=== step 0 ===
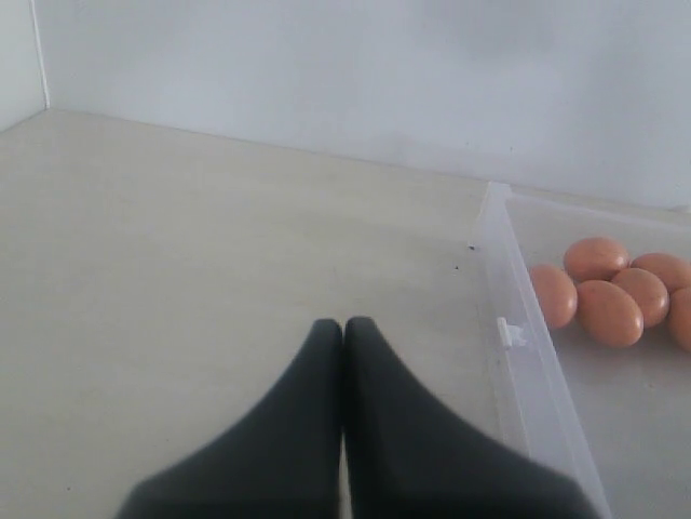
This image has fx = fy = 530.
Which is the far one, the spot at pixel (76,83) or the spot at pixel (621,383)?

Looks like the spot at pixel (76,83).

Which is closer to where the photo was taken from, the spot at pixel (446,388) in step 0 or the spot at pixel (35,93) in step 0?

The spot at pixel (446,388) in step 0, by the look of it.

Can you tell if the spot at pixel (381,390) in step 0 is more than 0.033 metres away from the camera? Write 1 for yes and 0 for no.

1

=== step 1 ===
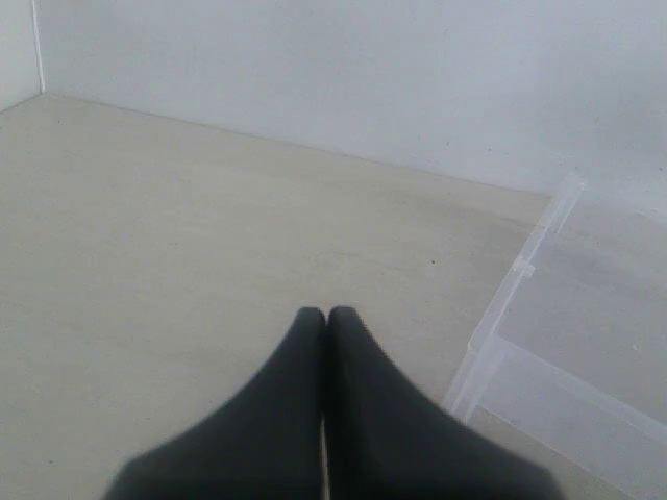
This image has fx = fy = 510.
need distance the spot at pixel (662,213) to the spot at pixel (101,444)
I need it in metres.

0.529 metres

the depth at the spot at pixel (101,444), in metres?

The camera is 0.239 metres from the spot at pixel (101,444).

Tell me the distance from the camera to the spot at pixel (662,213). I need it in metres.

It's 0.516 metres away.

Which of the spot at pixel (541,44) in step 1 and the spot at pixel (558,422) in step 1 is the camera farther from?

The more distant is the spot at pixel (541,44) in step 1.

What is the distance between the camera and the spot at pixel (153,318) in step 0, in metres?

Somewhere near 0.250 metres.

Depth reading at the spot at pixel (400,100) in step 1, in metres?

Somewhere near 0.509 metres.

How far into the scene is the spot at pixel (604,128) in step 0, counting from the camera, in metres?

Roughly 0.405 metres from the viewpoint.

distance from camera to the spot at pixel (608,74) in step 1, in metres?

It's 0.467 metres away.

